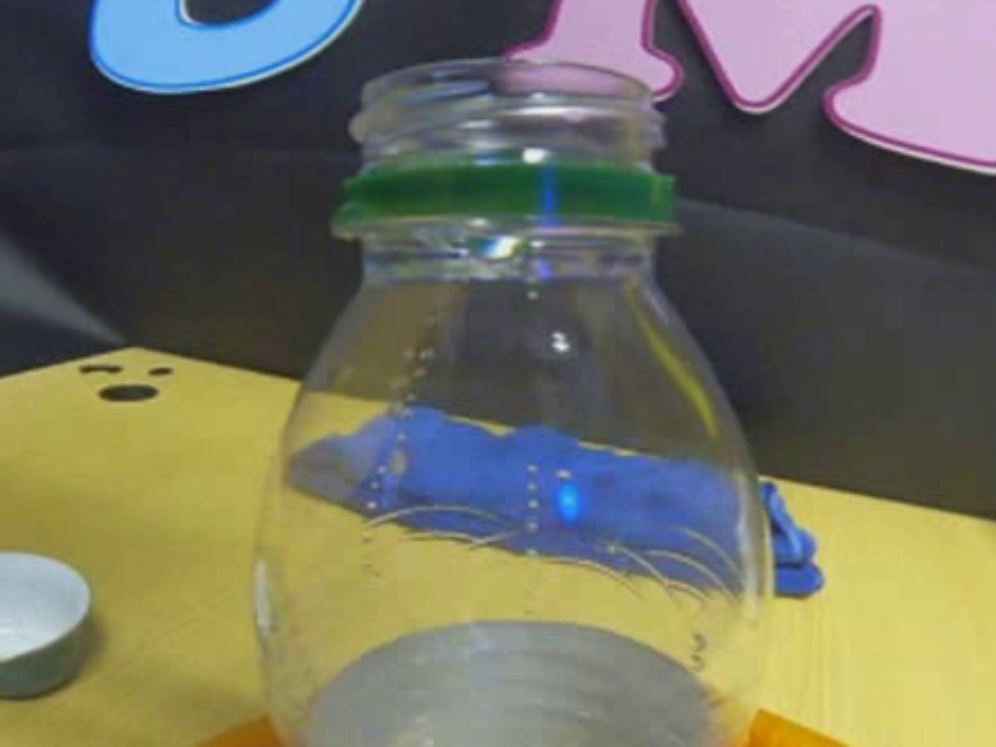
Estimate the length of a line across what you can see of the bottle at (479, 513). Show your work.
Real span ≈ 6.0 cm
Opposite edges: (263, 513), (764, 513)
Apparent span = 764 − 263 = 501 px
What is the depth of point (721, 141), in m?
0.47
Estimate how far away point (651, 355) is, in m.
0.08
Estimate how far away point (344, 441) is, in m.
0.08
